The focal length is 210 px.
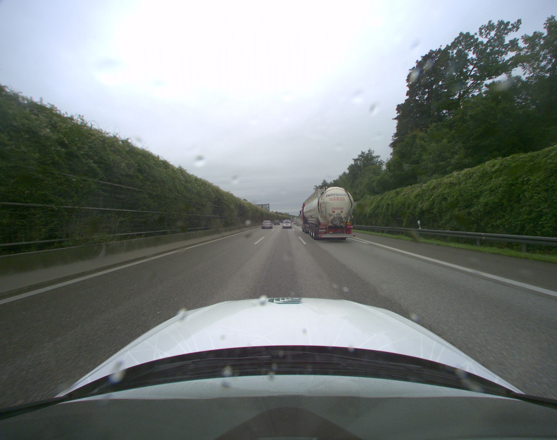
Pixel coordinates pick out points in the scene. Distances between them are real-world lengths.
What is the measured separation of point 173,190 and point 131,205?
285cm

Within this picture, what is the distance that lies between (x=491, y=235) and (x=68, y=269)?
16.1 meters

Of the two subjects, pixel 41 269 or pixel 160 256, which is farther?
pixel 160 256

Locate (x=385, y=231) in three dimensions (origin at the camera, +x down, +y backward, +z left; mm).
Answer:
(1201, -20567, -10200)

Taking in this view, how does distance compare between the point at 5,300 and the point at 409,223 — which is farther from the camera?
the point at 409,223

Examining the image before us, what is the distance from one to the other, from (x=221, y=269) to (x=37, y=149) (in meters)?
5.84

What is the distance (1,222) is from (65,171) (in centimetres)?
201

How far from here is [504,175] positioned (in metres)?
10.5

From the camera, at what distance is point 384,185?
928 inches

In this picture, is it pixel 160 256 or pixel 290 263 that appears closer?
pixel 290 263

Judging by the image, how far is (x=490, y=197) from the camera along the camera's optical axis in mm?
11037

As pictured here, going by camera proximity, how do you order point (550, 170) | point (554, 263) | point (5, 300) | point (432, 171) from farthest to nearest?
point (432, 171)
point (550, 170)
point (554, 263)
point (5, 300)

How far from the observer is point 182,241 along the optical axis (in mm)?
12398

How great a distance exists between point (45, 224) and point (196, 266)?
4250 millimetres

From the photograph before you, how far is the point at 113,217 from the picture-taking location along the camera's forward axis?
8.33 m

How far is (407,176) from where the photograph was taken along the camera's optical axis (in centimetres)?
2221

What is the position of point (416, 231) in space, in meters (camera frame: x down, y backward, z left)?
(0.93, -15.14, -9.74)

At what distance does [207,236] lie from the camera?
53.6 ft

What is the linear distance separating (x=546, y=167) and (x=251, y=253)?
13.0 m

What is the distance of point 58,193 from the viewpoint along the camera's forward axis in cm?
629

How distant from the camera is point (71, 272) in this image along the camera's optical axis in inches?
228

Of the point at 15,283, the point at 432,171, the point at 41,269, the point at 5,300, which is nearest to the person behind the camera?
the point at 5,300

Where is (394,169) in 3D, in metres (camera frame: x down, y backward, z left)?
(-5.33, -22.74, -12.25)
